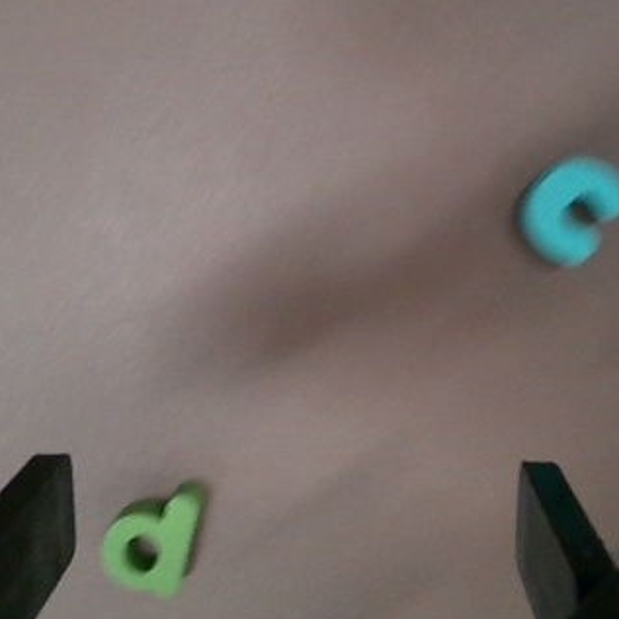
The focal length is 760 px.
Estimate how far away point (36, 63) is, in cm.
20.2
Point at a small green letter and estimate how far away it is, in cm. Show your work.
Location: (157, 537)
Endpoints: (137, 591), (160, 500)
Size in pixels = sqrt((160 - 137)^2 + (591 - 500)^2) = 94 px
True size ≈ 2.7 cm
Distance from the camera = focal length * true size / size in pixels = 760 * 2.7 / 94 = 21.8 cm
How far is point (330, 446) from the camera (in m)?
0.214
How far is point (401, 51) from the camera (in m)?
0.196
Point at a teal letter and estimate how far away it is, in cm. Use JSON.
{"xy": [577, 211], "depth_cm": 19.9}
